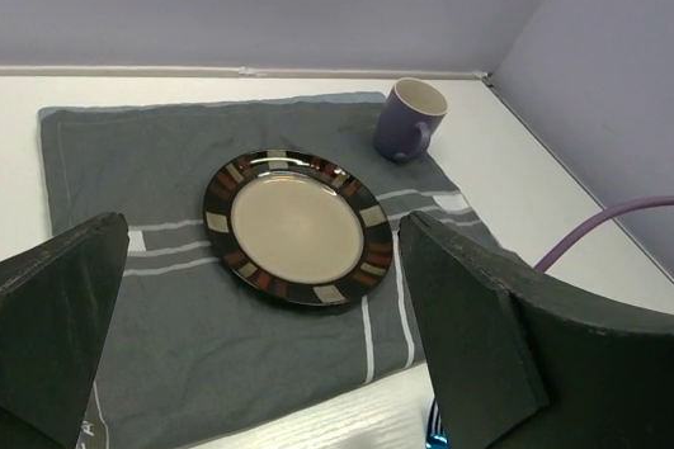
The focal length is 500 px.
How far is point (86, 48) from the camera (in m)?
0.685
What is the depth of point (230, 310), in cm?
48.2
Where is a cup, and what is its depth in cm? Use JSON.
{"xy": [415, 109], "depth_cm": 64.9}
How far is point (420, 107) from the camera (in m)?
0.692
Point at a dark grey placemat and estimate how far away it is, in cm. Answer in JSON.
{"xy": [204, 360], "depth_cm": 44.1}
